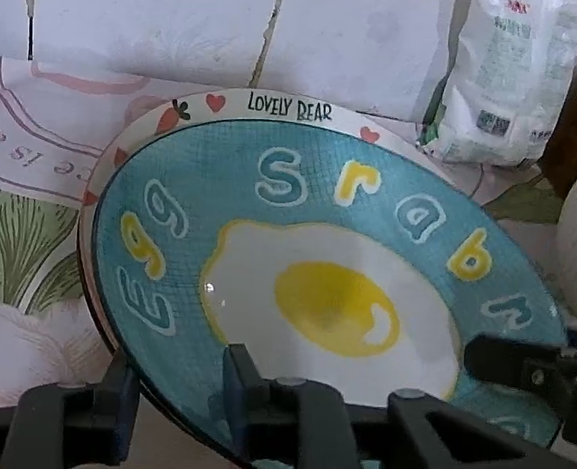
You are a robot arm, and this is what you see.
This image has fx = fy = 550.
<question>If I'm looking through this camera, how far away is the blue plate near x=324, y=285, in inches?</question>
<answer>8.5 inches.</answer>
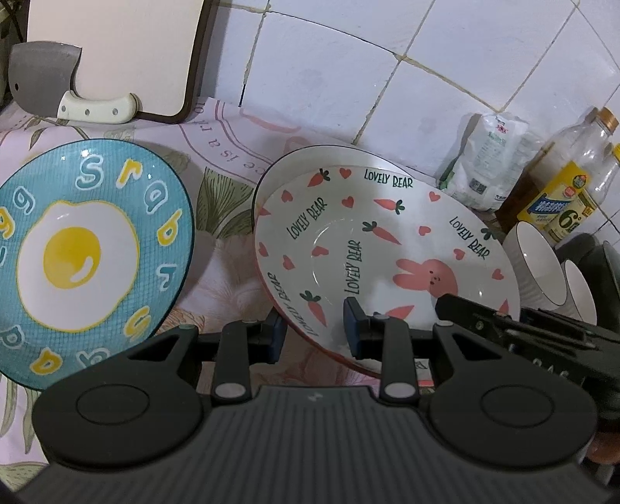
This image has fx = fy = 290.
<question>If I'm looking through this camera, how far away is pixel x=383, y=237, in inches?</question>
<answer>8.8 inches.</answer>
